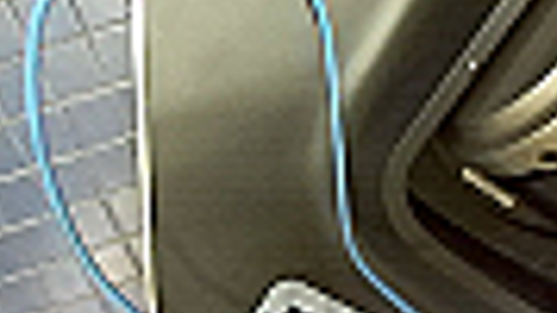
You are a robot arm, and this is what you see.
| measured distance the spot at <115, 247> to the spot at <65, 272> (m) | 0.065 |
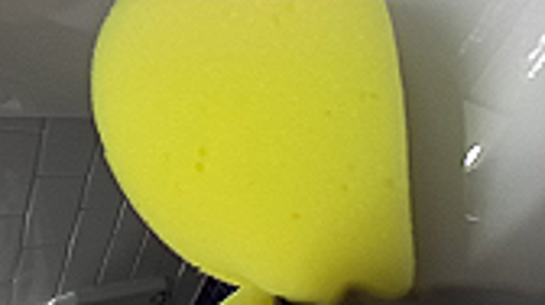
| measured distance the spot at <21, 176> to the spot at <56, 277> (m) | 0.264 |
